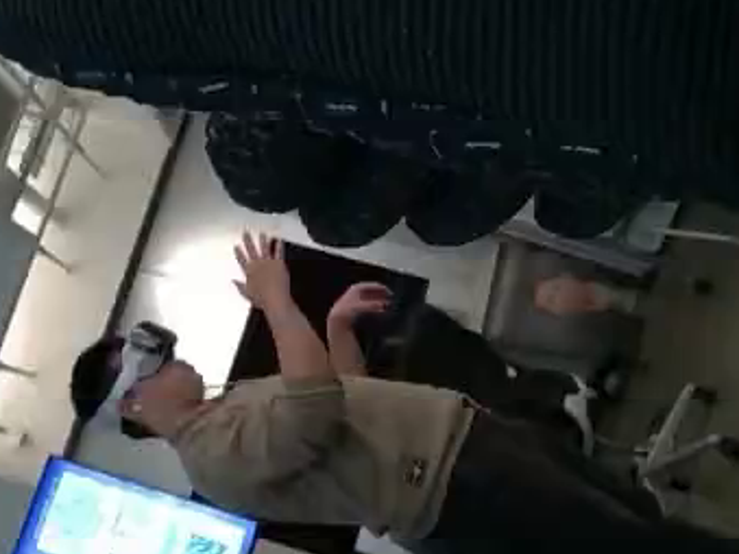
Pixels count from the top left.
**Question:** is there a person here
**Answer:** yes

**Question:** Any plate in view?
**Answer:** no

